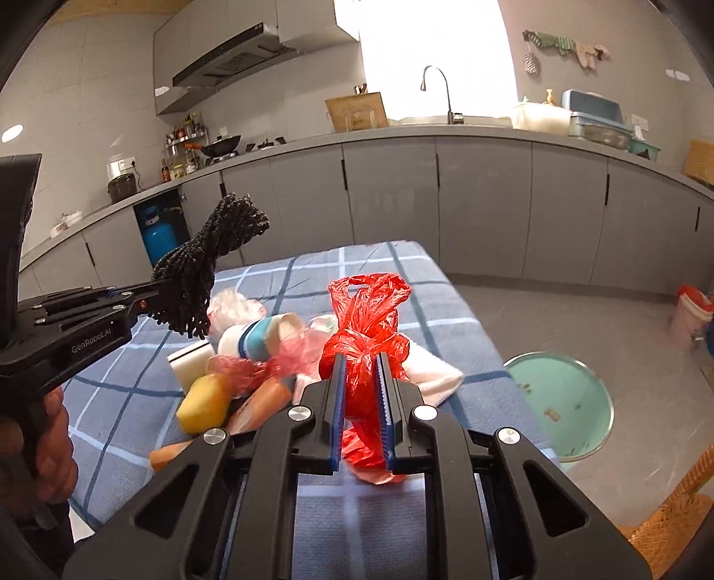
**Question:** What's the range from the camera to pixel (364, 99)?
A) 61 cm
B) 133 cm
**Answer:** B

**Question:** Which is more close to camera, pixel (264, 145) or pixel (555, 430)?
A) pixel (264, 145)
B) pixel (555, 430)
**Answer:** B

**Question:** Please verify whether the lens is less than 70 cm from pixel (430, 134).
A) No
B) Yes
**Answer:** A

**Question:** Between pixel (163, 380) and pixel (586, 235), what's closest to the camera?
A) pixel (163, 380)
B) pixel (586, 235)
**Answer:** A

